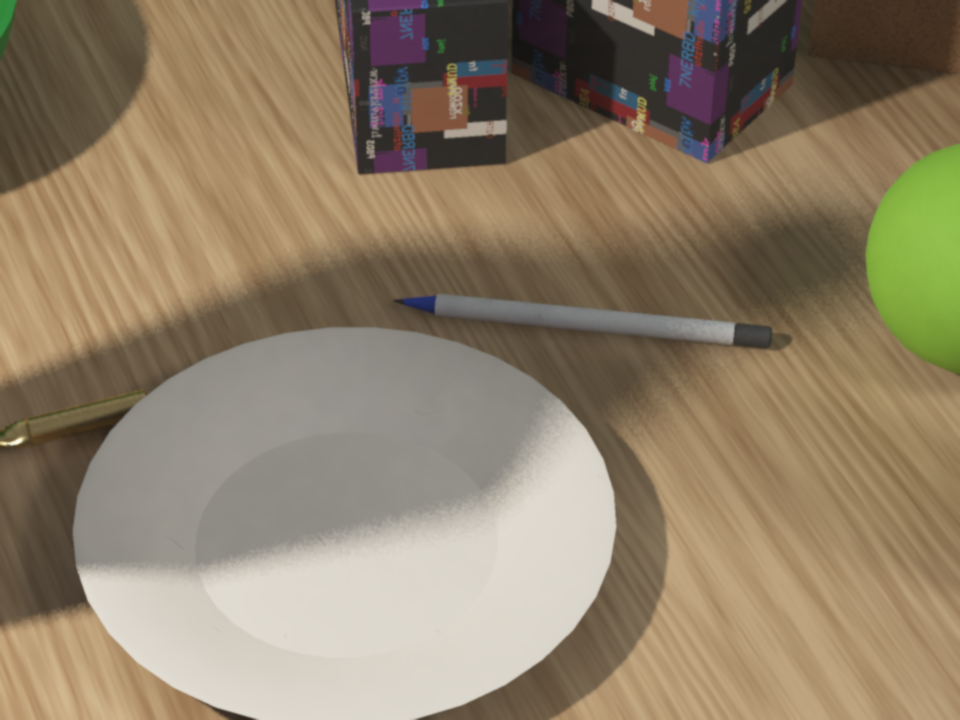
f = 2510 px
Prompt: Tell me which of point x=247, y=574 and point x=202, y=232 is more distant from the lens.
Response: point x=202, y=232

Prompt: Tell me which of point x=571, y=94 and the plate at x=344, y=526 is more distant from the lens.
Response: point x=571, y=94

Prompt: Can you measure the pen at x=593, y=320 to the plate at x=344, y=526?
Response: 13.0 centimeters

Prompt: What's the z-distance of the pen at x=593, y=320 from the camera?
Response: 89.8 centimeters

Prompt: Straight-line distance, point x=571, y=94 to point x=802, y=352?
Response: 16.4 centimeters

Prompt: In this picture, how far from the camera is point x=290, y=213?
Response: 95.0 centimeters

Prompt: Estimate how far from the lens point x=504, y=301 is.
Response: 90.4 centimeters

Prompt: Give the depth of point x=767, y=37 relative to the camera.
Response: 96.7 centimeters

